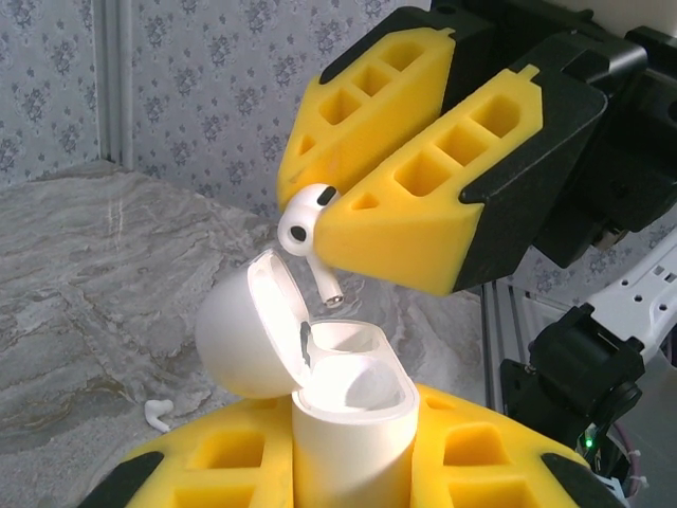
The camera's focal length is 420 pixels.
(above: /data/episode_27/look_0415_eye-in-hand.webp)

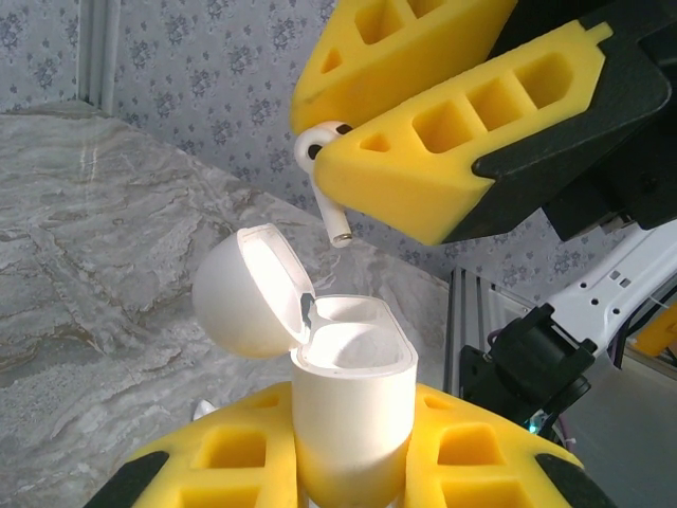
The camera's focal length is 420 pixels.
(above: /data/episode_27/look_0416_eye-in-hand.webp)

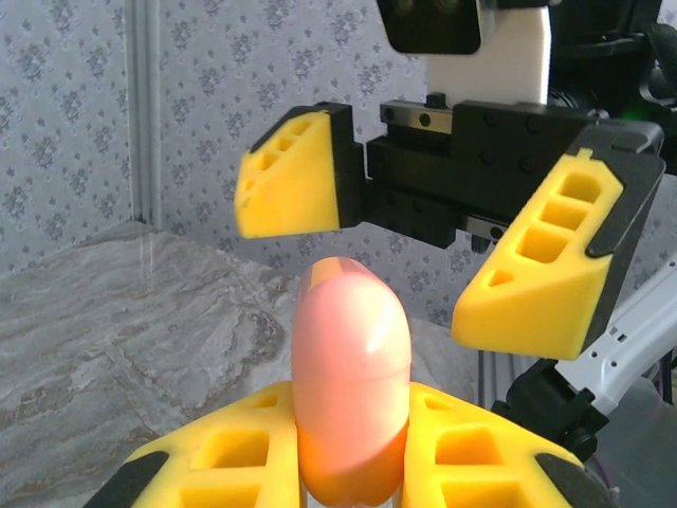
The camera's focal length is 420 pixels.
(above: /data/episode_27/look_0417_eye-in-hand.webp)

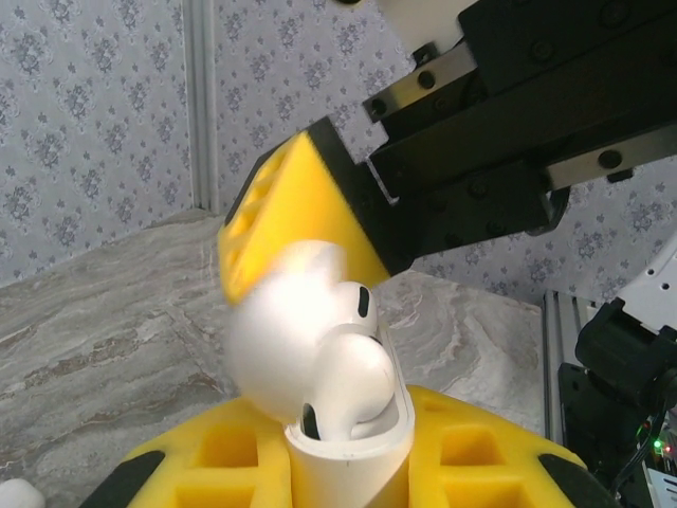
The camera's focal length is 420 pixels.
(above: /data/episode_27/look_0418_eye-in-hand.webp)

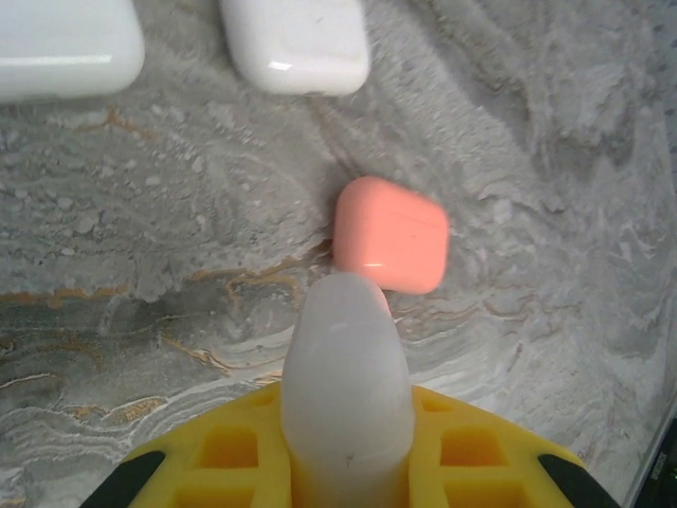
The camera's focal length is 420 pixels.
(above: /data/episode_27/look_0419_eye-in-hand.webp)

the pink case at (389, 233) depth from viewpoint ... 6.5in.
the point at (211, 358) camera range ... 5.4in.
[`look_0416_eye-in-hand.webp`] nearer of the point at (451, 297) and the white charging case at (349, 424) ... The white charging case at (349, 424).
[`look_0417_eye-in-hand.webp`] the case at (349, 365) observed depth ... 2.5in.
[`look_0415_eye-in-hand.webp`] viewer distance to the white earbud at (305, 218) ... 4.0in.
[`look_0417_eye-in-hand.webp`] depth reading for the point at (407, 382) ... 2.8in.
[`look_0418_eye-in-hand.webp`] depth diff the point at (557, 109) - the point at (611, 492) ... -10.1in.
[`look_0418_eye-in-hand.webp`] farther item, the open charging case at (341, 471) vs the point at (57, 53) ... The point at (57, 53).
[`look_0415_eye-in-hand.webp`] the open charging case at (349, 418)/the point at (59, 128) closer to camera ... The open charging case at (349, 418).
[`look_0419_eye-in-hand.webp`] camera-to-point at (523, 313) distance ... 10.7in.
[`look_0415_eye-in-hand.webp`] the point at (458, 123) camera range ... 3.9in.
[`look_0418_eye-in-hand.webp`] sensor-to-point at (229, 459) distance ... 2.7in.
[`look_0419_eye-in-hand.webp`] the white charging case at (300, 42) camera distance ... 5.7in.
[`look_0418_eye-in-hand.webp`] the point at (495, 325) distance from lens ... 24.2in.
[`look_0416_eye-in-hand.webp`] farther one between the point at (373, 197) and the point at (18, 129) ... The point at (18, 129).
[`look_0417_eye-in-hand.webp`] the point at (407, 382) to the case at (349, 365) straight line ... 0.5in.
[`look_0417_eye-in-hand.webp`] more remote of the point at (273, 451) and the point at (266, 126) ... The point at (266, 126).
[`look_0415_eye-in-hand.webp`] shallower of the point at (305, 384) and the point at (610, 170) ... The point at (305, 384).
